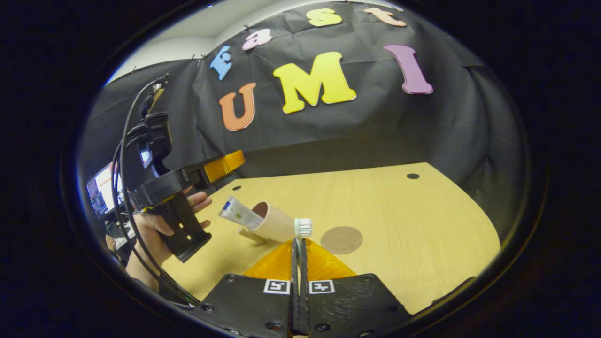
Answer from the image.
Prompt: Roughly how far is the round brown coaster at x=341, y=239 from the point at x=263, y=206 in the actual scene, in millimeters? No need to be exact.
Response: Roughly 194 mm

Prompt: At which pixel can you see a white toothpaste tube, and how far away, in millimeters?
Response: x=240, y=213, 255 mm

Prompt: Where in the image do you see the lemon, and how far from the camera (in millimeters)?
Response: No lemon in view, so I can't say.

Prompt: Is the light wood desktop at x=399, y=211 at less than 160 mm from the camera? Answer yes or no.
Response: No

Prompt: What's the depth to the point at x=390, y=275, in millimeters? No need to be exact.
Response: Roughly 165 mm

